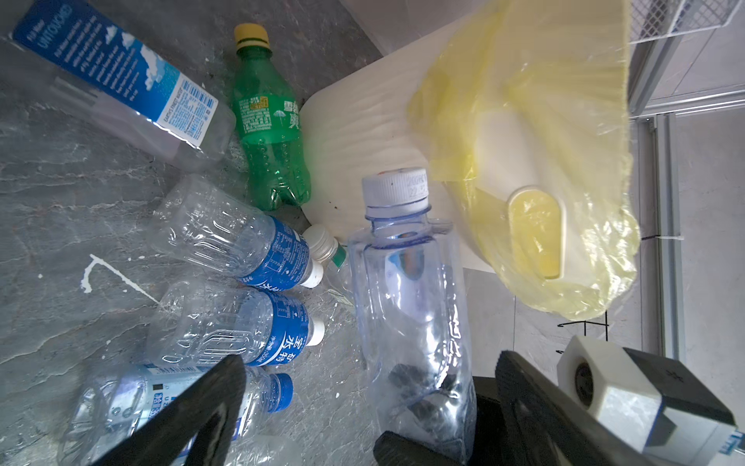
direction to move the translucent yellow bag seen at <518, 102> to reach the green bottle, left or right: left
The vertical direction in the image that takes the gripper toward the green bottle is up.
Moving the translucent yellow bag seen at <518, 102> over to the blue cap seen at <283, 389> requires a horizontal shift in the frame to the left.
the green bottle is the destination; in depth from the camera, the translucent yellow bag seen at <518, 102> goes farther
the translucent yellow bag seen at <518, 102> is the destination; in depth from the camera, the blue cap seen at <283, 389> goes closer
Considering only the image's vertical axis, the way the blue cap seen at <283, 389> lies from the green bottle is down.
